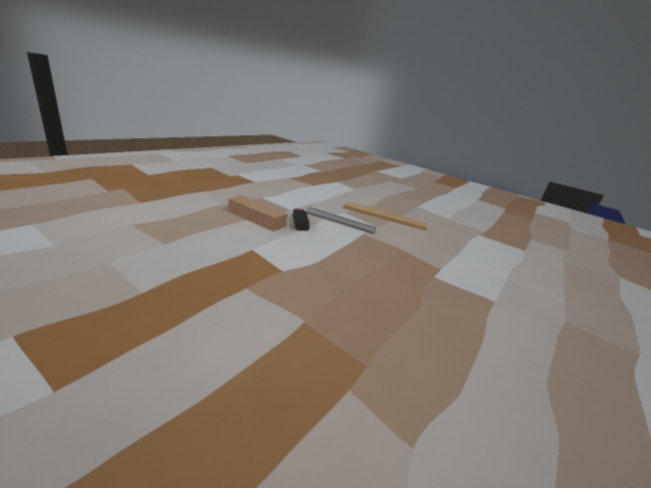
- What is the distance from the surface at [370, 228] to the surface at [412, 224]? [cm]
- 6.8 centimeters
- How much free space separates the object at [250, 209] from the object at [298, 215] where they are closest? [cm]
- 0.8 centimeters
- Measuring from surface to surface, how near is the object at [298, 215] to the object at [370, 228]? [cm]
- 0.6 centimeters
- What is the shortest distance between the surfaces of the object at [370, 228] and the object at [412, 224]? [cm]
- 4.5 centimeters
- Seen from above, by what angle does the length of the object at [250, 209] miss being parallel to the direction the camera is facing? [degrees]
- 61°
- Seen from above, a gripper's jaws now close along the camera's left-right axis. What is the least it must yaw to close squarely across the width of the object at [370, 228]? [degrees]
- 70°
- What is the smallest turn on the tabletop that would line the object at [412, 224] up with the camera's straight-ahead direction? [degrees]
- 73°
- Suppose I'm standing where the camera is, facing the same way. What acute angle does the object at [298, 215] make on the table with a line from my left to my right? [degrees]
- 80°
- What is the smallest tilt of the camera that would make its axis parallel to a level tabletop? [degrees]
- 26°
